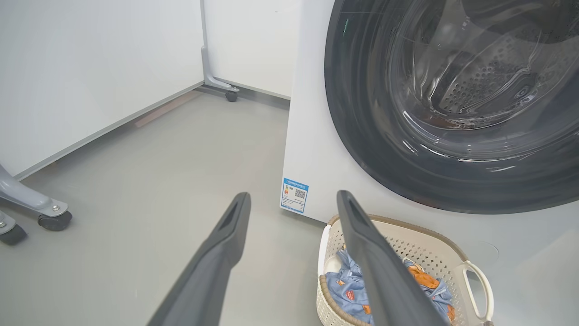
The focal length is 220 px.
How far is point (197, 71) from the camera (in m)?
1.054
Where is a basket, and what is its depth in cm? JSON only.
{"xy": [425, 254], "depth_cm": 45.9}
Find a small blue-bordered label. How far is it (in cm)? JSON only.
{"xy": [295, 195], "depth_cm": 52.9}
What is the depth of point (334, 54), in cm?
30.1
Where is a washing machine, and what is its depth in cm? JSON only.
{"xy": [307, 112], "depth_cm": 39.1}
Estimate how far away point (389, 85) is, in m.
0.343
